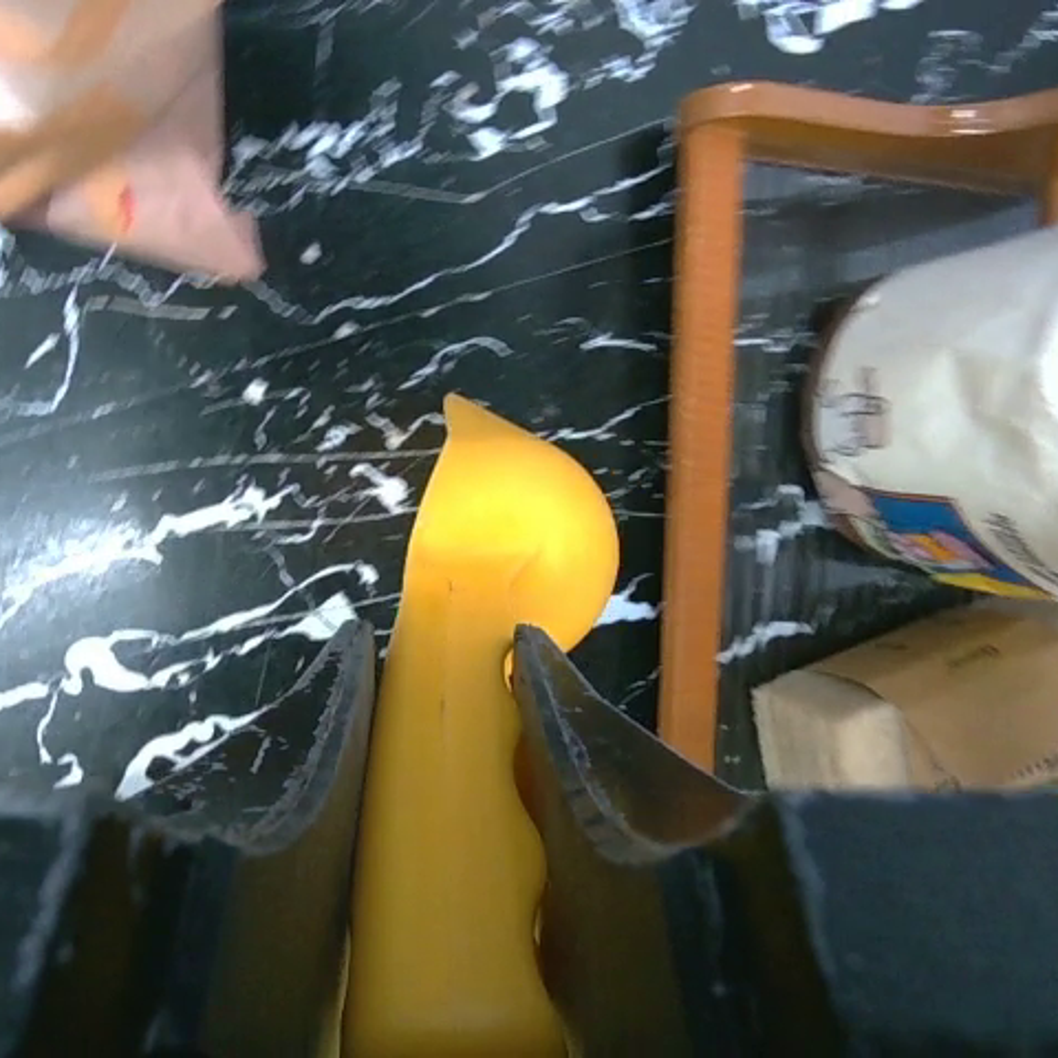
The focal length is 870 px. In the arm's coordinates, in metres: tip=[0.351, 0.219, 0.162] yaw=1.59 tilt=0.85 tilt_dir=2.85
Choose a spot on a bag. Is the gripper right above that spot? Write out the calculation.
Bag: pixel (62, 115)
Where the gripper would land: (450, 650)
Gap right in the picture ≈ -0.067 m
Gap up in the picture ≈ 0.116 m
Picture right, in the arm's axes = (cos(yaw), sin(yaw)) = (cos(1.59), sin(1.59)) = (-0.019, 1.000)
Picture up, in the arm's axes = (-sin(yaw), cos(yaw)) = (-1.000, -0.019)
Move = gap right · picture right + gap up · picture up = -0.067 · (-0.019, 1.000) + 0.116 · (-1.000, -0.019) = (-0.115, -0.069) m
Target = tip + move = (0.351, 0.219) + (-0.115, -0.069) = (0.236, 0.150) m
Length of the move = √((-0.115)² + (-0.069)²) = 0.134 m
Lined up (within 0.02 m)? 0.134 ≥ 0.02, so no
